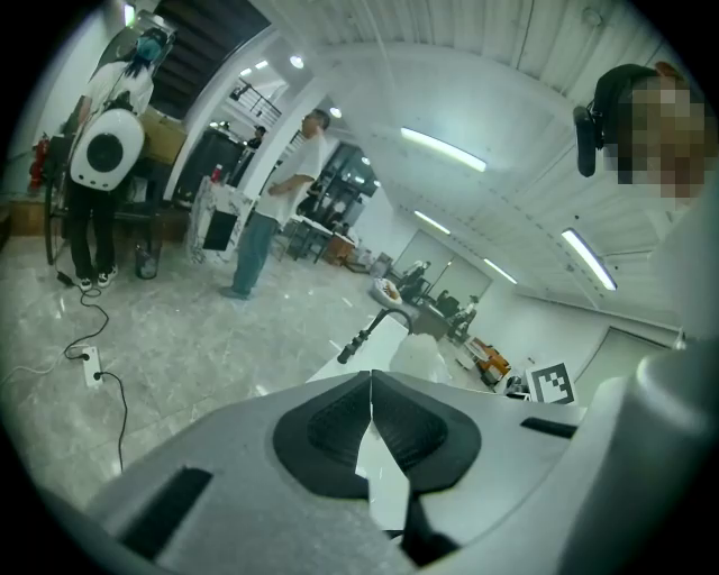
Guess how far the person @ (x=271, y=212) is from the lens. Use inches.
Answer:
I'd say 46.0 inches.
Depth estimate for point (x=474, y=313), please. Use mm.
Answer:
Estimated at 4630 millimetres.
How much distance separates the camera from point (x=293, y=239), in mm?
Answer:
Around 3166 millimetres.
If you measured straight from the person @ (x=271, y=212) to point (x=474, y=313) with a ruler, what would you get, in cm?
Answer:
Close to 548.6 centimetres.
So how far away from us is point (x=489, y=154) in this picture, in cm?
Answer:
Point (x=489, y=154) sits about 156.1 centimetres away.
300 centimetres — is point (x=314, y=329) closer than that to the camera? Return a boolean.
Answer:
True
